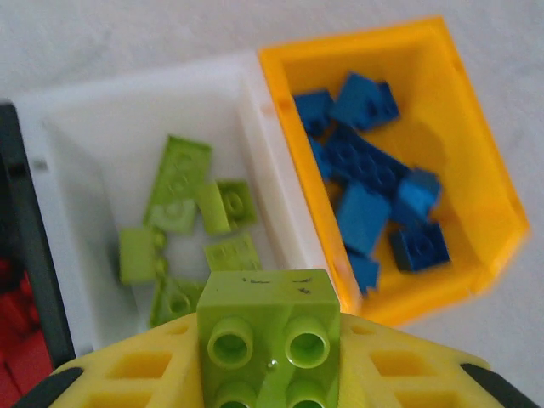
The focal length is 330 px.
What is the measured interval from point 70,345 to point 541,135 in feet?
1.25

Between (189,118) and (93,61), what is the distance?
0.316ft

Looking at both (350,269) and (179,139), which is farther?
(179,139)

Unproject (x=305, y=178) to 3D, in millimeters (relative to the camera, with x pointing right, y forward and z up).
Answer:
(19, 169, 14)

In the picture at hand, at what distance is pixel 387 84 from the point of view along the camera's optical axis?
0.789ft

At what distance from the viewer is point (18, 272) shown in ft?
0.68

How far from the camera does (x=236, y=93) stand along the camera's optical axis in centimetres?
19.4

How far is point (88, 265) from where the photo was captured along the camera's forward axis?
0.16 meters

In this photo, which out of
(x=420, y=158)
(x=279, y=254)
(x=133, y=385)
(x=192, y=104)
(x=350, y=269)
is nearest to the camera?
(x=133, y=385)

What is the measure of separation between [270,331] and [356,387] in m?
0.02

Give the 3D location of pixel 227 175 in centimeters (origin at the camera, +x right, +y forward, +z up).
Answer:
(-2.9, 24.1, 2.1)

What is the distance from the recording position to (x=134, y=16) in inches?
9.95

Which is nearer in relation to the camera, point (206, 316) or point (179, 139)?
point (206, 316)

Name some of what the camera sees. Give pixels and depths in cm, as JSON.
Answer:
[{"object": "lime green brick", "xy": [268, 310], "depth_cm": 7.3}, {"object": "white bin", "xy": [127, 93], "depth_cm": 16.6}]

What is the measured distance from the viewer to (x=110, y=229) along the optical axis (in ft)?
0.70

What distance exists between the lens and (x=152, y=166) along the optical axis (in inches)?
9.23

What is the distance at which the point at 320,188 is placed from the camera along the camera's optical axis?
170 mm

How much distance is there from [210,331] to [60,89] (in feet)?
0.48
